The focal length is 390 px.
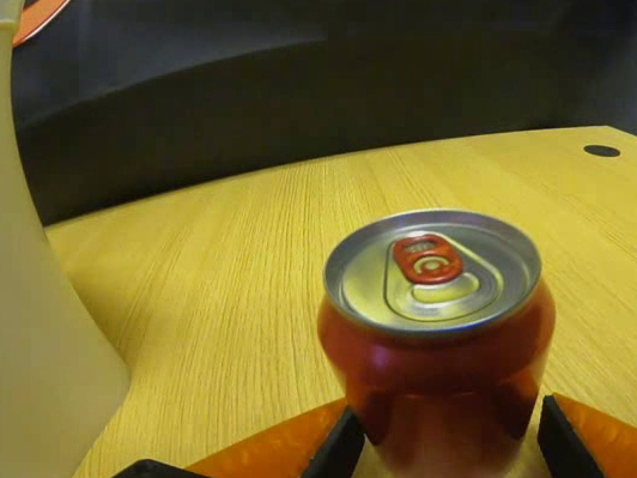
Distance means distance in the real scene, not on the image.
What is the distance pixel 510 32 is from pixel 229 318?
0.51 m

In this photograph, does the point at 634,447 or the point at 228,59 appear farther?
the point at 228,59

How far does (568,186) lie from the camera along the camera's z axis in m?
0.31

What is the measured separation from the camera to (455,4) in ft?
1.26

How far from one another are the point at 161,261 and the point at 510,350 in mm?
348

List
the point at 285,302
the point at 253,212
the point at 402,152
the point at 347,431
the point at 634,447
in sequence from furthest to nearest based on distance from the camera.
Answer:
the point at 402,152 → the point at 253,212 → the point at 285,302 → the point at 347,431 → the point at 634,447

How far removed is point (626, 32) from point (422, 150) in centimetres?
42.8

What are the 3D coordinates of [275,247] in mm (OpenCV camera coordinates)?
(-37, 8, 331)

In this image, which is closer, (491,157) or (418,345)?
(418,345)

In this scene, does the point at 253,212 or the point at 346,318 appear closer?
the point at 346,318

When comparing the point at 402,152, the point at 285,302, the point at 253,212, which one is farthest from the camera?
the point at 402,152

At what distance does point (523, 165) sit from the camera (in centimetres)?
37.5

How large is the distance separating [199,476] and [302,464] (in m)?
0.03

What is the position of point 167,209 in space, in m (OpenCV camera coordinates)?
(-0.206, -0.044, 0.483)

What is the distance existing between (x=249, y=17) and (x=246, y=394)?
1.466 feet

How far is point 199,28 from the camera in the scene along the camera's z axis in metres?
0.40

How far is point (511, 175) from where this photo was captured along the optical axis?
358mm

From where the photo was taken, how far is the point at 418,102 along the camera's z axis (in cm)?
46.9

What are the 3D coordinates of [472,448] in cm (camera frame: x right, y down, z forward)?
(3.8, 6.7, 8.6)

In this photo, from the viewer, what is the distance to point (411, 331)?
0.07m

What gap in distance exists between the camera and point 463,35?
1.343ft

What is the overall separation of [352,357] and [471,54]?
19.49 inches

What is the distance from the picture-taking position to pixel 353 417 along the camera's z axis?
12.9 centimetres
